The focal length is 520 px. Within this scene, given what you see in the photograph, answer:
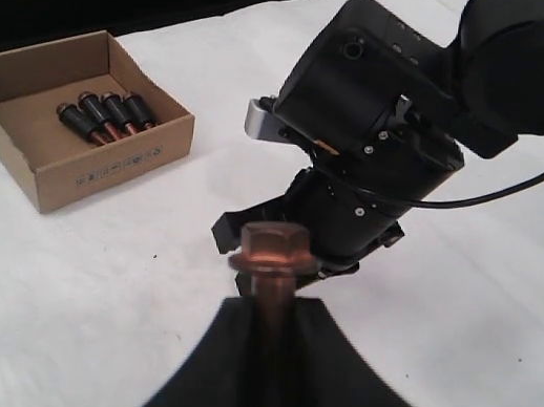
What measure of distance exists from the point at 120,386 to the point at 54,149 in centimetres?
22.9

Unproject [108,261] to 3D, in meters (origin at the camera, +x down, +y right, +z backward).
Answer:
(0.048, -0.135, -0.429)

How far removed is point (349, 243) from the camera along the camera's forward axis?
0.974ft

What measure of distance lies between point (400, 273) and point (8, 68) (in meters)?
0.409

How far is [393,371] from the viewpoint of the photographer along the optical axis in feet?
1.360

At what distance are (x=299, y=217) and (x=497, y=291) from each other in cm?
28.2

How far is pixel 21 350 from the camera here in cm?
36.6

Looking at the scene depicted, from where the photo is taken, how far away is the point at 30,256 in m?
0.417

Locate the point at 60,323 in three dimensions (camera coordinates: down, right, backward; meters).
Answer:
(0.089, -0.156, -0.385)

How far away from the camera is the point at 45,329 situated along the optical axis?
0.379m

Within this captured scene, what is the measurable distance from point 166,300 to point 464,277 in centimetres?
28.0

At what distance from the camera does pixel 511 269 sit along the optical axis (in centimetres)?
51.9

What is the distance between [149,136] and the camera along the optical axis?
45.1cm

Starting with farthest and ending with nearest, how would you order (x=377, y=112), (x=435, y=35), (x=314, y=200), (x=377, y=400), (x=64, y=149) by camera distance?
(x=435, y=35), (x=64, y=149), (x=314, y=200), (x=377, y=112), (x=377, y=400)

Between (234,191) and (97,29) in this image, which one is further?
(97,29)

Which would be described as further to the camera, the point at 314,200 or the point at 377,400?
the point at 314,200

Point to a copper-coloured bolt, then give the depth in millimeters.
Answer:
(268,257), 107 millimeters

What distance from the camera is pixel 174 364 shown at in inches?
15.04
